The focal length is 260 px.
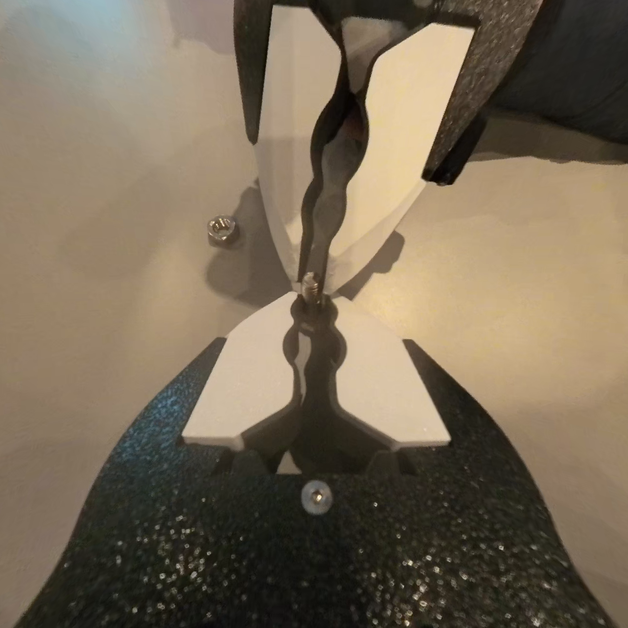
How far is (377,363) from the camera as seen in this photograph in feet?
0.28

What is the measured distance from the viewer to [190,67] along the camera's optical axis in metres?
0.21

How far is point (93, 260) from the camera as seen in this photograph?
0.529 ft

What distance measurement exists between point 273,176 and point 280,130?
0.02 meters

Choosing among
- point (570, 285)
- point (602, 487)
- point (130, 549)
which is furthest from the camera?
point (570, 285)

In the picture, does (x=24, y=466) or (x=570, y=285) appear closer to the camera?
(x=24, y=466)

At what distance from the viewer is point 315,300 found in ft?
0.42

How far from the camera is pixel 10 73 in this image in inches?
8.10

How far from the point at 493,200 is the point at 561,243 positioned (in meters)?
0.05

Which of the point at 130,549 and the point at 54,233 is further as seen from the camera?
the point at 54,233

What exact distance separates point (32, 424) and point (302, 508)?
167 mm

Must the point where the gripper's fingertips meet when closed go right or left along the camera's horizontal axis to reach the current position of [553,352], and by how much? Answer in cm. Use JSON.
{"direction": "right", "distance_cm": 13.1}

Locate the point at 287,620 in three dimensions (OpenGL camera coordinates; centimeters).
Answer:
(-0.4, -4.3, -3.7)

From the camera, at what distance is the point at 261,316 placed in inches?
4.24

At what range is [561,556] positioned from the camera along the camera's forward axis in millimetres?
46

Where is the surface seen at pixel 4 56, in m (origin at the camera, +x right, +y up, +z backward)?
(-0.248, 0.206, -0.211)

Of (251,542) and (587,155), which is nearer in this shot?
(251,542)

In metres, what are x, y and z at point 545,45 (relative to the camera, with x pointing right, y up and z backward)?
(0.127, 0.147, -0.145)

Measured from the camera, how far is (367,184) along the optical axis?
0.10 m

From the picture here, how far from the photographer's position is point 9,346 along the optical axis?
0.15 metres

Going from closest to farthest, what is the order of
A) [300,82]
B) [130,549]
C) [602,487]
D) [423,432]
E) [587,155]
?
1. [130,549]
2. [423,432]
3. [300,82]
4. [602,487]
5. [587,155]

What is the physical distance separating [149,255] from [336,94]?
136mm

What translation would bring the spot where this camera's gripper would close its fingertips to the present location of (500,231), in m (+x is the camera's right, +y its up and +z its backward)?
(0.118, 0.043, -0.023)

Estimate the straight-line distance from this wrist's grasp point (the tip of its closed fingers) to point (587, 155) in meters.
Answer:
0.22

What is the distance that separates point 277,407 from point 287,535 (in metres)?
0.03

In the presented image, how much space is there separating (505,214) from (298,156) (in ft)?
0.49

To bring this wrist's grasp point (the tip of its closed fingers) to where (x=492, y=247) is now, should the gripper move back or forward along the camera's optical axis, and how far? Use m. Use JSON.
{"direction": "forward", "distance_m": 0.020}
